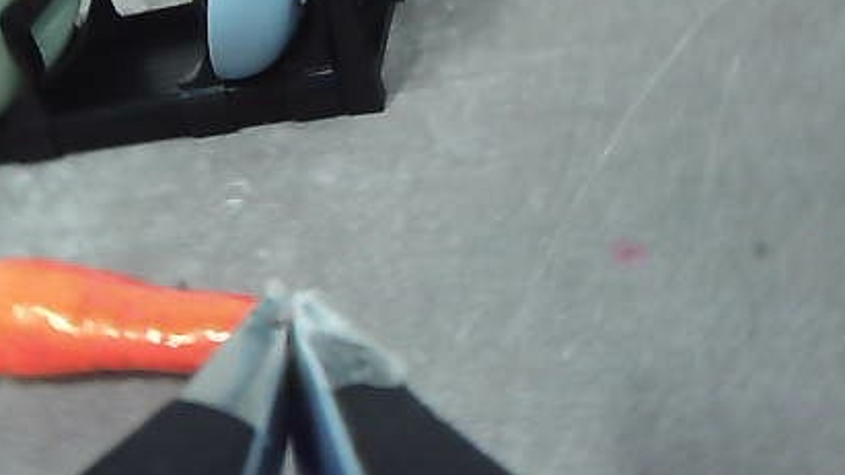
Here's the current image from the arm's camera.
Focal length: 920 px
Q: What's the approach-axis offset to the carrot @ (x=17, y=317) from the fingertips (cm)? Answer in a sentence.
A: Moving straight along its axis, the tool tip reaches the level of the carrot @ (x=17, y=317) after 15.3 cm.
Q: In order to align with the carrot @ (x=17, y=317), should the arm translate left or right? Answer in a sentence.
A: Relative to the gripper, the carrot @ (x=17, y=317) is on the left.
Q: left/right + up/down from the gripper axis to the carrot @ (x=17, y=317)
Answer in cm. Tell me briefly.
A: Shift 9.2 cm to the left and 9.7 cm down.
